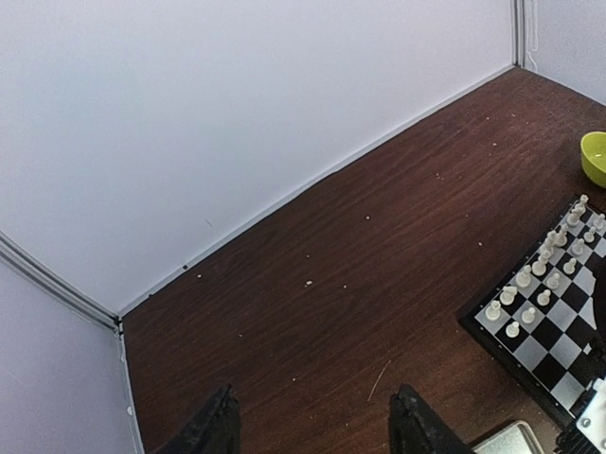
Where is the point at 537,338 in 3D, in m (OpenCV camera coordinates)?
(0.256, 0.116, 0.287)

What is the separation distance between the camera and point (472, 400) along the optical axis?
291 millimetres

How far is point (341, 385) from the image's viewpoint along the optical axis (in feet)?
1.168

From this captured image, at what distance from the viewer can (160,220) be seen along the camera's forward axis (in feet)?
1.686

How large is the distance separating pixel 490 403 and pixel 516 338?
79mm

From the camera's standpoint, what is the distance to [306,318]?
0.429 metres

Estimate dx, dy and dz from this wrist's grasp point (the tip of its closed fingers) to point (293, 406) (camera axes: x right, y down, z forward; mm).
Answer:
(-24, 158, 264)

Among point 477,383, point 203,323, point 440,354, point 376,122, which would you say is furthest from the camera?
point 376,122

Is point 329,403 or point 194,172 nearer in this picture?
point 329,403

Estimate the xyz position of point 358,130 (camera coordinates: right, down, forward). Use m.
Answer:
(0.091, -0.205, 0.591)

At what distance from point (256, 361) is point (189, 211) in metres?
0.283

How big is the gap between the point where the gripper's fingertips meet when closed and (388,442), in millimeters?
281

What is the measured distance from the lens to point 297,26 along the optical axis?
1.380 feet

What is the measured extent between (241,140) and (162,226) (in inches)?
8.09

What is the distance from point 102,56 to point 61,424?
516 mm

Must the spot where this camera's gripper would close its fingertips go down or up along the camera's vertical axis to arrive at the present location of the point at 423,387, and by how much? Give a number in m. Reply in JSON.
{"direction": "down", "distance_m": 0.120}

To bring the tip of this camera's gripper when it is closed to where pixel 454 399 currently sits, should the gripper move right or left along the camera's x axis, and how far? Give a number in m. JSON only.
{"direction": "right", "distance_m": 0.158}

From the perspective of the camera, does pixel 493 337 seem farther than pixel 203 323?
No

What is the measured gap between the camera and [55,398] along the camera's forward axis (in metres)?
0.322

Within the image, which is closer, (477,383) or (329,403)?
(477,383)

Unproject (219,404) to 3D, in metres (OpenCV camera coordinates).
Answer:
(-0.025, 0.047, 0.077)

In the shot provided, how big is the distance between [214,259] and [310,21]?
43.9 centimetres

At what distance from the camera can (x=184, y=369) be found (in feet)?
1.443

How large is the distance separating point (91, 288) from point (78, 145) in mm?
290

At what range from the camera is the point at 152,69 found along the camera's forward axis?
0.368 metres

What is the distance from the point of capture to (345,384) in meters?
0.355

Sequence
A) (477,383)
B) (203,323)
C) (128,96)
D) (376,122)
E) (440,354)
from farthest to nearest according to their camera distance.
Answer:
1. (376,122)
2. (203,323)
3. (128,96)
4. (440,354)
5. (477,383)
